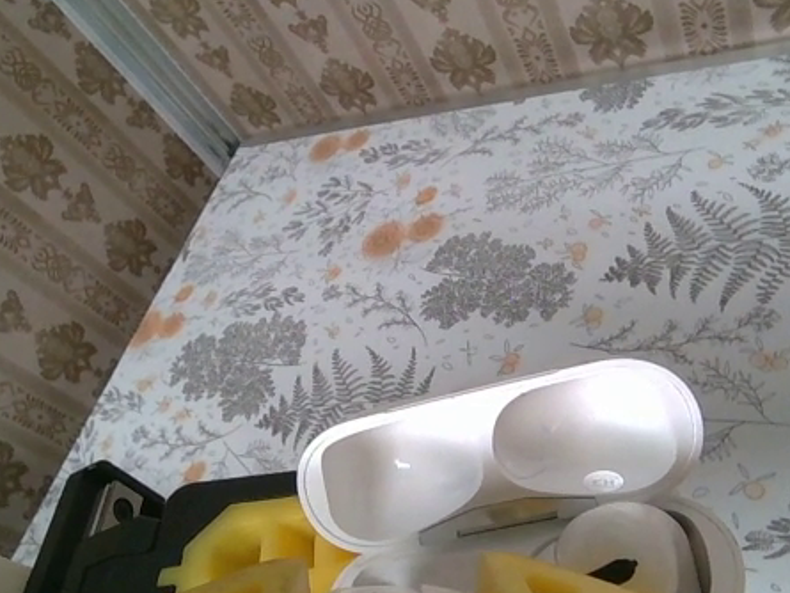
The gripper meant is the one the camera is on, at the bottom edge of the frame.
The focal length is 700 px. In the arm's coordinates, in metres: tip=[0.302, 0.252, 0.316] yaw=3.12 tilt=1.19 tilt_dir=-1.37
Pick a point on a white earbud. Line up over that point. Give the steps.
White earbud: pixel (627, 545)
Where the gripper would land: (395, 588)
Offset right in the picture ≈ 0.031 m
Offset up in the picture ≈ 0.002 m
Picture right, in the arm's axes = (cos(yaw), sin(yaw)) = (cos(3.12), sin(3.12)) = (-1.000, 0.022)
Picture up, in the arm's axes = (-sin(yaw), cos(yaw)) = (-0.022, -1.000)
Move = offset right * picture right + offset up * picture up = 0.031 * (-1.000, 0.022) + 0.002 * (-0.022, -1.000) = (-0.031, -0.001) m
Target = tip + move = (0.302, 0.252) + (-0.031, -0.001) = (0.271, 0.251) m
Length of the move = sqrt((-0.031)^2 + (-0.001)^2) = 0.031 m
Lined up before moving (within 0.02 m)? 0.031 >= 0.02, so no
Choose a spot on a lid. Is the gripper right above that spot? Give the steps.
Lid: pixel (608, 430)
Where the gripper would land: (395, 588)
Offset right in the picture ≈ 0.032 m
Offset up in the picture ≈ 0.019 m
Picture right, in the arm's axes = (cos(yaw), sin(yaw)) = (cos(3.12), sin(3.12)) = (-1.000, 0.022)
Picture up, in the arm's axes = (-sin(yaw), cos(yaw)) = (-0.022, -1.000)
Move = offset right * picture right + offset up * picture up = 0.032 * (-1.000, 0.022) + 0.019 * (-0.022, -1.000) = (-0.032, -0.018) m
Target = tip + move = (0.302, 0.252) + (-0.032, -0.018) = (0.270, 0.234) m
Length of the move = sqrt((-0.032)^2 + (-0.018)^2) = 0.037 m
Lined up (within 0.02 m)? 0.037 >= 0.02, so no
